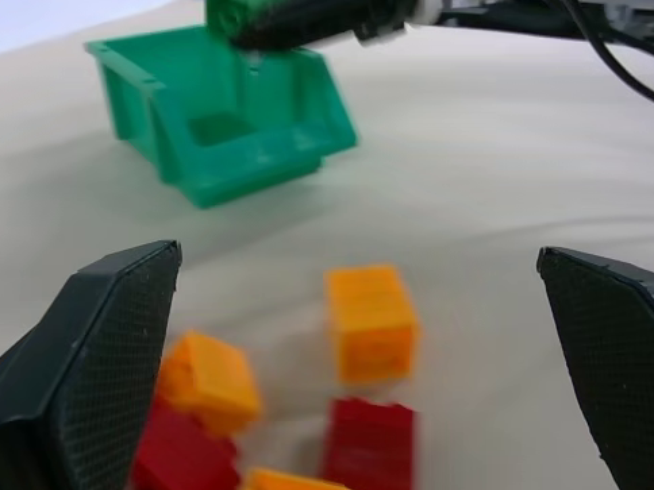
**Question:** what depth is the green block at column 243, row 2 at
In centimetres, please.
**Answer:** 27.0 centimetres

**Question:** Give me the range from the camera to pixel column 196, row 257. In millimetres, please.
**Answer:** 284 millimetres

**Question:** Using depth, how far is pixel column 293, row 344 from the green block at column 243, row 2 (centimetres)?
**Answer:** 17.6 centimetres

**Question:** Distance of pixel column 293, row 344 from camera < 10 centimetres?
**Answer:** nope

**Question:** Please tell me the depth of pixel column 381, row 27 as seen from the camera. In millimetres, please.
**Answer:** 281 millimetres

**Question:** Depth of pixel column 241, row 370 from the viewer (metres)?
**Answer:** 0.200 metres

